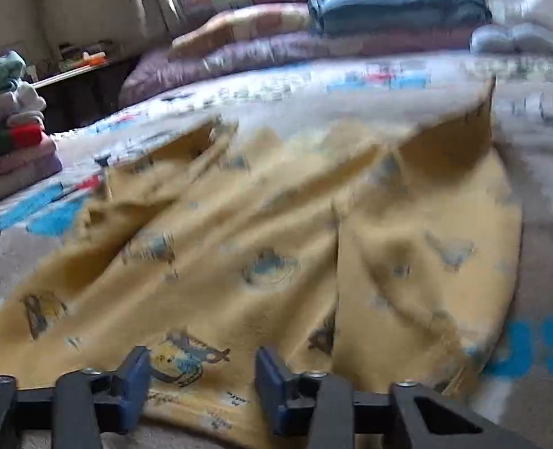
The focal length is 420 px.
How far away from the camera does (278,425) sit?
93mm

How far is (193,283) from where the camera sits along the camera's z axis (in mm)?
208

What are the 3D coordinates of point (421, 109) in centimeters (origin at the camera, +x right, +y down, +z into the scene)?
(17.7, -13.8, 46.8)

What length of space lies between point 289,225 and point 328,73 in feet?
2.526

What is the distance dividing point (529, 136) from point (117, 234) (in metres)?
0.363

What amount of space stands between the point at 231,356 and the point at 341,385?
7.9 centimetres

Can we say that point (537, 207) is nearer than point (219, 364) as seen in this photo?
No

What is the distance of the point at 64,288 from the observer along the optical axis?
216mm

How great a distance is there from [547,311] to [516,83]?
53.9 cm

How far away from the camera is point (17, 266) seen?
11.13 inches

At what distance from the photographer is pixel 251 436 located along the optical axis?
5.00 inches

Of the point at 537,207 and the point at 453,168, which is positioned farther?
the point at 453,168

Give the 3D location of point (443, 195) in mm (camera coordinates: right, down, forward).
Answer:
(106, -19, 248)

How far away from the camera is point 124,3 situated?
180.8 cm

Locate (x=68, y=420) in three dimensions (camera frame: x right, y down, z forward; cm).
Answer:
(-3.9, 3.7, 6.6)

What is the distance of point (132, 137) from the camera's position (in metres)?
0.710

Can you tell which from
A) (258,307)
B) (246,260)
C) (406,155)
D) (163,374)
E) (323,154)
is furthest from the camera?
(323,154)

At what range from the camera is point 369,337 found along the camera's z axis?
0.147 m

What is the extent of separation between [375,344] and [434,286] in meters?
0.041

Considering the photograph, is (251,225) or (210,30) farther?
(210,30)

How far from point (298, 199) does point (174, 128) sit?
18.66 inches

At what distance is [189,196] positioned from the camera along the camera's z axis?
0.312 meters

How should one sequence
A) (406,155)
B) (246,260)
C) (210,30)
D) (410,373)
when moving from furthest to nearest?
(210,30) > (406,155) > (246,260) > (410,373)
